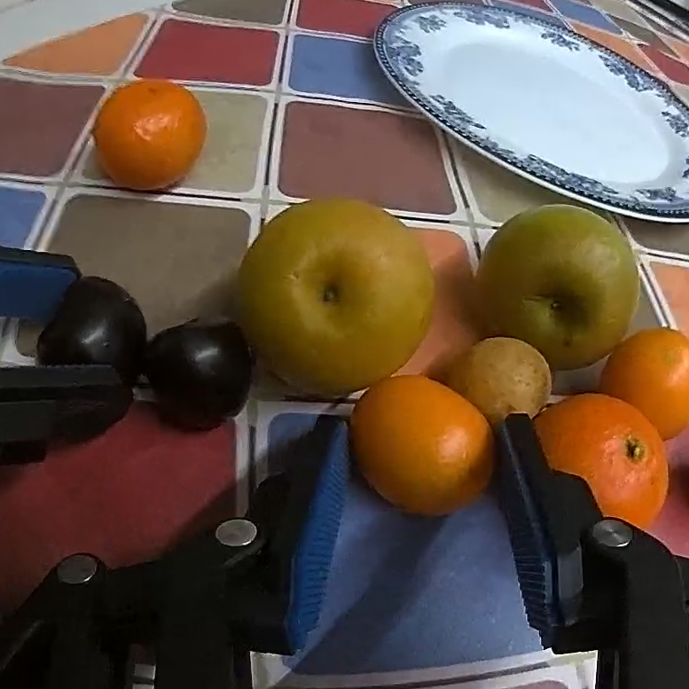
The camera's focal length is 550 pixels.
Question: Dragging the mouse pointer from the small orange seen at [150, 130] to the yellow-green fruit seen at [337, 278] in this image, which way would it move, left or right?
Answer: Right.

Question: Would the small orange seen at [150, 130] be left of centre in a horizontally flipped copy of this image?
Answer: No.

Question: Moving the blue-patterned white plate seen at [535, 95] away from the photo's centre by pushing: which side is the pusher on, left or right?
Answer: Left.

